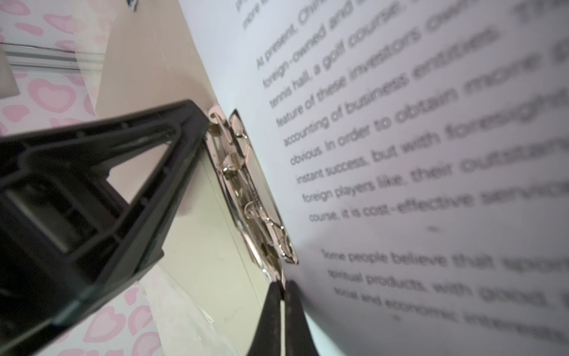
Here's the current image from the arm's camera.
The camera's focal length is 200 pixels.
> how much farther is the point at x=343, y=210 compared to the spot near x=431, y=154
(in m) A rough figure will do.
By about 0.02m.
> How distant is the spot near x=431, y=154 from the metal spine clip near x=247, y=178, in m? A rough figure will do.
My estimate is 0.07m.
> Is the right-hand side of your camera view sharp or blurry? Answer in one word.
Blurry
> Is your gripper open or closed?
My gripper looks closed or nearly closed, with its tips close together.
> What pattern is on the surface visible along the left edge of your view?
Pink hearts
